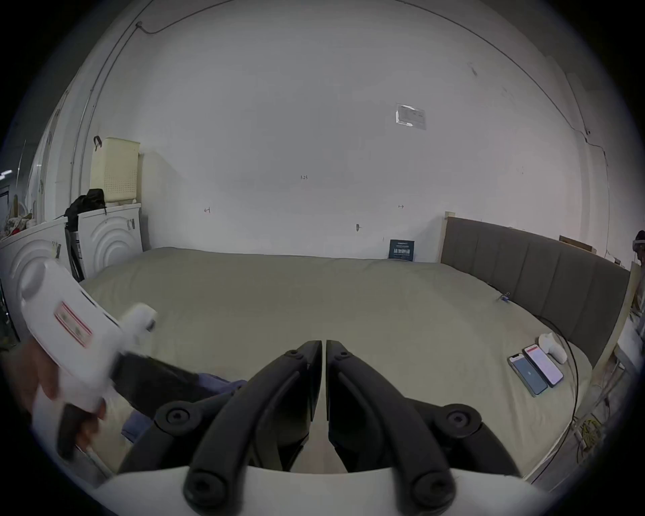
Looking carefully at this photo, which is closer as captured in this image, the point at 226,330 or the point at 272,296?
the point at 226,330

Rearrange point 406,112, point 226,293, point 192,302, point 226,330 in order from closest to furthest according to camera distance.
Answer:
point 226,330 → point 192,302 → point 226,293 → point 406,112

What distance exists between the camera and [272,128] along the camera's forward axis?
3.151 feet

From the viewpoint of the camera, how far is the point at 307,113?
941 millimetres

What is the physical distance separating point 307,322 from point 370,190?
2.930 ft

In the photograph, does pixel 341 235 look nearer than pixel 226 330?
No

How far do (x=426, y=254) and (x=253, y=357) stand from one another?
123.1 centimetres

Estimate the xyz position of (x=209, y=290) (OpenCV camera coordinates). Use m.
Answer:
(-0.392, 0.111, 0.585)

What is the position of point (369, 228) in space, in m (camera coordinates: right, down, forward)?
(0.285, -0.185, 1.140)

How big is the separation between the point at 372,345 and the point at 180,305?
550mm

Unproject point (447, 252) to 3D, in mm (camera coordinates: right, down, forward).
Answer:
(773, -35, 1018)

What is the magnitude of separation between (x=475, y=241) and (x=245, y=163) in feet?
4.487

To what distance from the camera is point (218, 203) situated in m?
1.072

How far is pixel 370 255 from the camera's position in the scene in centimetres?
118.5

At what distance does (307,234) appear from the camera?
3.743 feet

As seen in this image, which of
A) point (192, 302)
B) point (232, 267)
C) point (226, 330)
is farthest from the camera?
point (232, 267)

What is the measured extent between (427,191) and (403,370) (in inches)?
44.76

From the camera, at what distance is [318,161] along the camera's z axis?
102.7 cm

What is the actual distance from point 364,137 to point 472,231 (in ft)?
2.690

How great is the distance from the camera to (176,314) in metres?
0.421

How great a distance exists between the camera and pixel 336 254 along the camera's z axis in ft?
3.865

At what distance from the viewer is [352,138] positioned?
0.992 metres

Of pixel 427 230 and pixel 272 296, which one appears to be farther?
pixel 427 230
